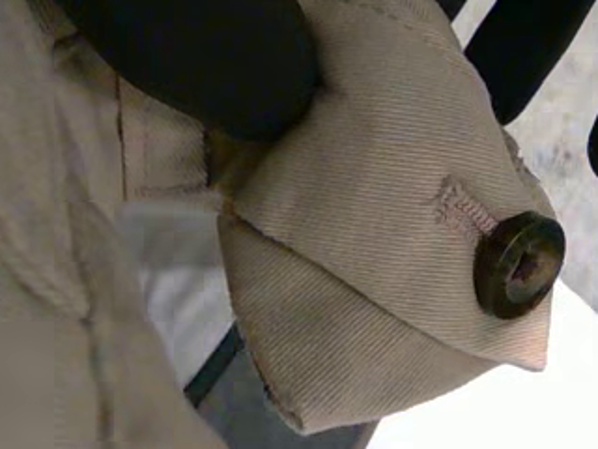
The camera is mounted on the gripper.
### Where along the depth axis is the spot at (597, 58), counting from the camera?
519 mm

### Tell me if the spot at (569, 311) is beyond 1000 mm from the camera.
No

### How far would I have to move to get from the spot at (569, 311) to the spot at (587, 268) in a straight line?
47 mm

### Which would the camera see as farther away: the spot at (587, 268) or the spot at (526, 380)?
The spot at (587, 268)

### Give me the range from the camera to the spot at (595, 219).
543 mm

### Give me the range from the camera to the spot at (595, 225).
544 mm

